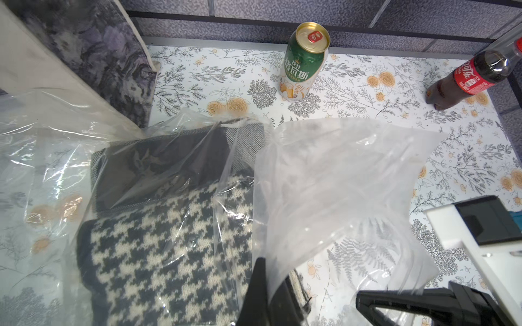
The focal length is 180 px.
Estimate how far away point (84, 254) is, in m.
0.18
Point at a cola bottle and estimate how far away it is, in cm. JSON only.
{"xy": [474, 79], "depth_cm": 34.2}
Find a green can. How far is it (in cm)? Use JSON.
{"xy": [306, 67], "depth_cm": 28.2}
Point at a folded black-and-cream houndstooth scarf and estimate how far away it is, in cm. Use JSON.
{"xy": [169, 254], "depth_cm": 19.5}
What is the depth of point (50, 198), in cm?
26.7
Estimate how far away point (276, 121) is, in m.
0.36
